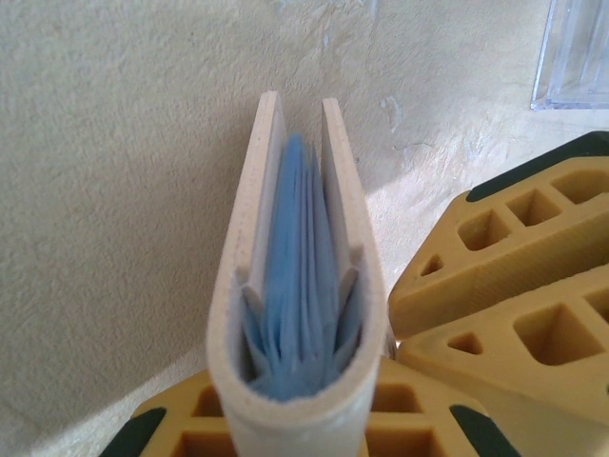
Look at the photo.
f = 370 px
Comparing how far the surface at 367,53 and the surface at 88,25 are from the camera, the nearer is the surface at 88,25.
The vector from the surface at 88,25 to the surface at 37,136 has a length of 2 cm.
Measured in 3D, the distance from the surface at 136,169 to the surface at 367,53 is 8 cm.
